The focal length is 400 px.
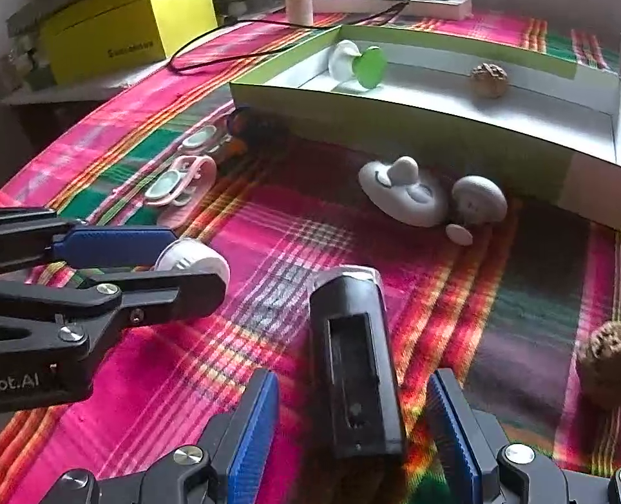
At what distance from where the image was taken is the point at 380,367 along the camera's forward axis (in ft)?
0.355

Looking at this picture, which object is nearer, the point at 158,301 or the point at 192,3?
the point at 158,301

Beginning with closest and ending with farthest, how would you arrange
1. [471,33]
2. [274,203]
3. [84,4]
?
[274,203] → [471,33] → [84,4]

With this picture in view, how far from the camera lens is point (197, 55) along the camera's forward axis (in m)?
0.434

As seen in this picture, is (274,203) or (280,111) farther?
(280,111)

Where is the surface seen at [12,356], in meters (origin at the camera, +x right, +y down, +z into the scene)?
(-0.069, 0.022, 0.069)

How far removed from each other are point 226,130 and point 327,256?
0.115 metres

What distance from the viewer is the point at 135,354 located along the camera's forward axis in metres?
0.149

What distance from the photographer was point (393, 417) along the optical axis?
9.9 cm

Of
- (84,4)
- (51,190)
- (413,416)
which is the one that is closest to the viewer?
(413,416)

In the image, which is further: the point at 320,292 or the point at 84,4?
the point at 84,4

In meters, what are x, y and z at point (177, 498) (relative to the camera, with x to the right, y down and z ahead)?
(-0.027, 0.047, 0.063)

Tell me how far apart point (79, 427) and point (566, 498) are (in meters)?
0.163

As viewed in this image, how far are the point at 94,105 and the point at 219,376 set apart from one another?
0.542 m

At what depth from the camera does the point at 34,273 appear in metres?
0.200

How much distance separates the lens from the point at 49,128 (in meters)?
0.835

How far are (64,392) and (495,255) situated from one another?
16.3 cm

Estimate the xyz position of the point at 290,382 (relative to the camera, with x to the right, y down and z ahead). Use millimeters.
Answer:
(-8, 45, 132)

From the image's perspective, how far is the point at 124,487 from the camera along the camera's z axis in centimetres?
6.9

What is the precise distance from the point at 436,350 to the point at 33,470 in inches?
6.70

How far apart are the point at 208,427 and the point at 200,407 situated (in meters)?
0.045

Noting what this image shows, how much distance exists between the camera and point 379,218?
0.595ft

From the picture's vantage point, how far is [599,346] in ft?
0.314
